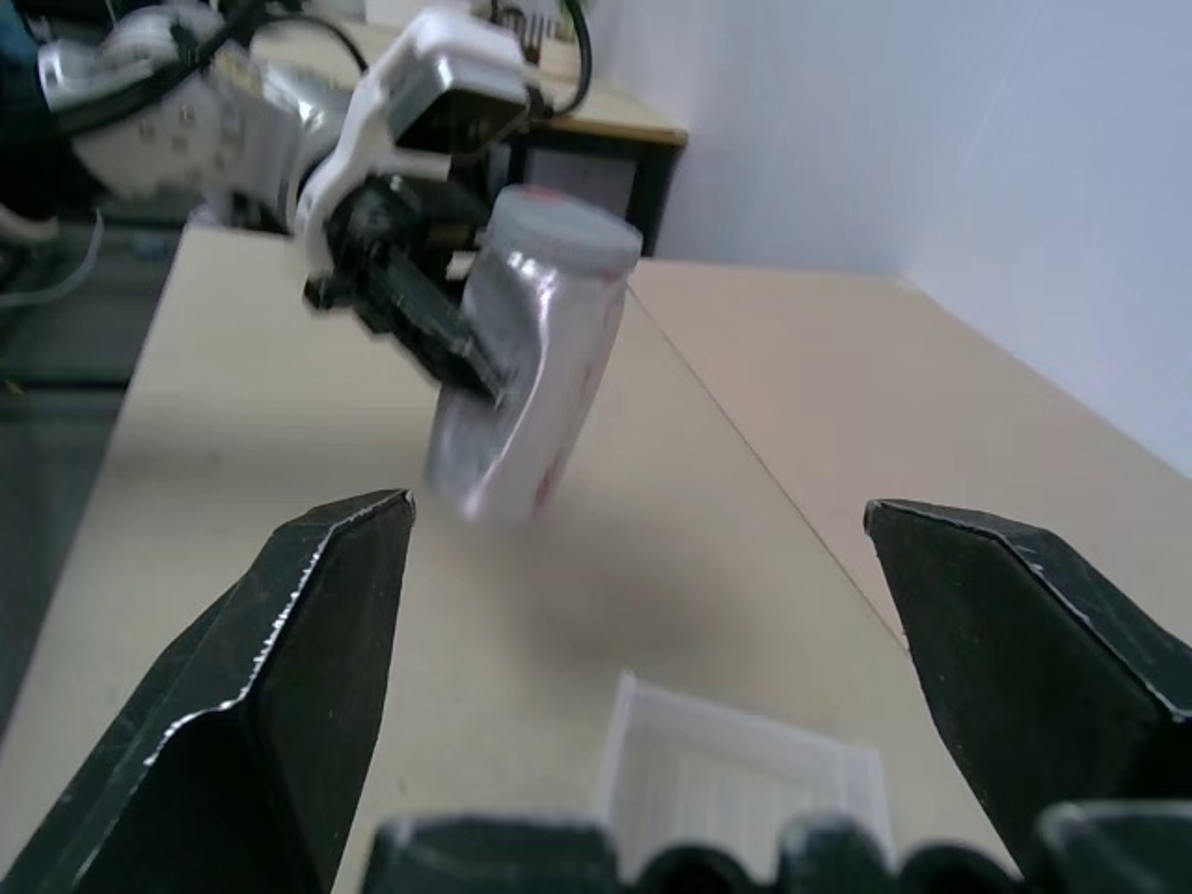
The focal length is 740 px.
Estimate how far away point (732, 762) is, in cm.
29.0
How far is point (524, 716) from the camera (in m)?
0.293
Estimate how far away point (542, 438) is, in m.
0.254
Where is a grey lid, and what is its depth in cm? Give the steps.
Pixel: (555, 228)
Endpoints: (493, 210), (640, 254)
Apparent span = sqrt((640 - 493)**2 + (254 - 210)**2) = 153 px
Physical span ~ 5.0 cm
Distance from the camera = focal length * physical span / apparent span = 740 * 5.0 / 153 = 24.2 cm
